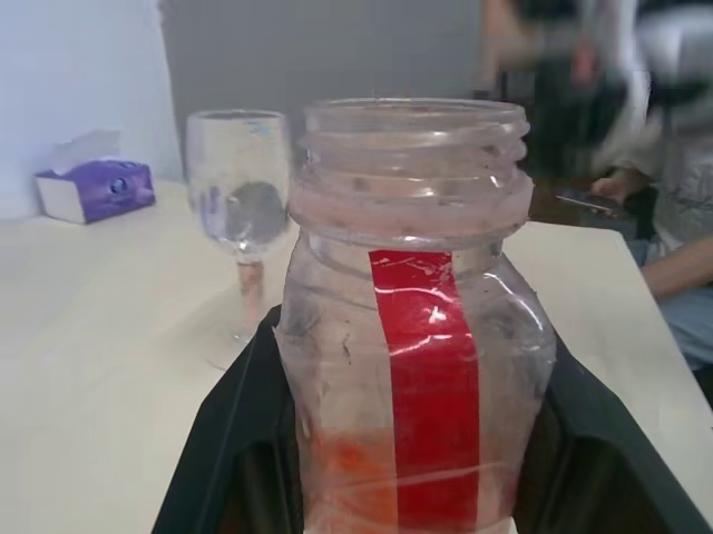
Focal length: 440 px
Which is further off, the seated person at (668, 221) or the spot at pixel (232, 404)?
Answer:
the seated person at (668, 221)
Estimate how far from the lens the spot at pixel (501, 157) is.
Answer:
2.5 in
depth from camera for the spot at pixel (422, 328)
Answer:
2.4 in
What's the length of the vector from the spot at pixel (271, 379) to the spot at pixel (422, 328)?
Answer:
1.0 in
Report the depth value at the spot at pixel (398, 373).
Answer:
2.4 in
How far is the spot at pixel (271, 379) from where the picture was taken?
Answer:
2.7 in
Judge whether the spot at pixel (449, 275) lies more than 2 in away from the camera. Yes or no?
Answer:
yes
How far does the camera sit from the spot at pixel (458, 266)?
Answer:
2.6 in
